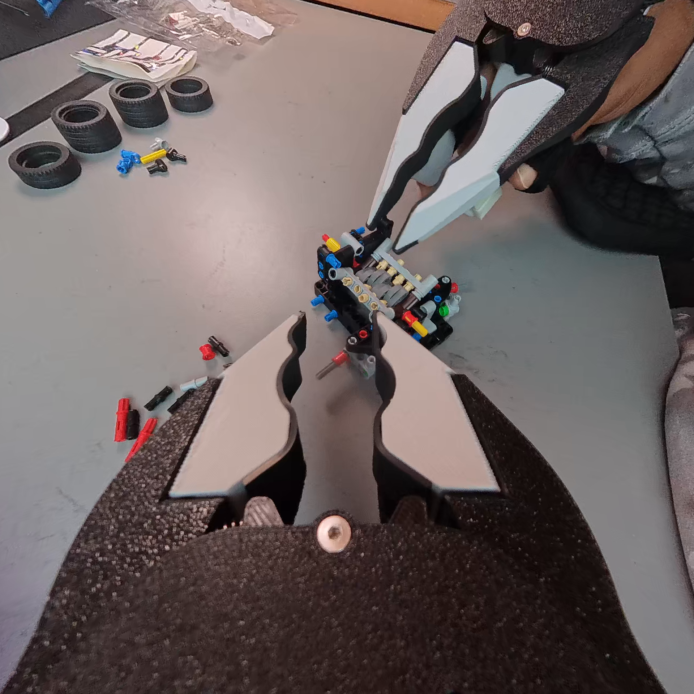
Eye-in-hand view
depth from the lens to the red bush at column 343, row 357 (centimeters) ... 18
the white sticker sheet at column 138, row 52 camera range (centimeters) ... 33
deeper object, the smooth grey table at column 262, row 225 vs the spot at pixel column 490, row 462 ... smooth grey table at column 262, row 225
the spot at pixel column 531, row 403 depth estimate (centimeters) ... 19
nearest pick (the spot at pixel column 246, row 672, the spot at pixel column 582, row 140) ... spot at pixel column 246, row 672
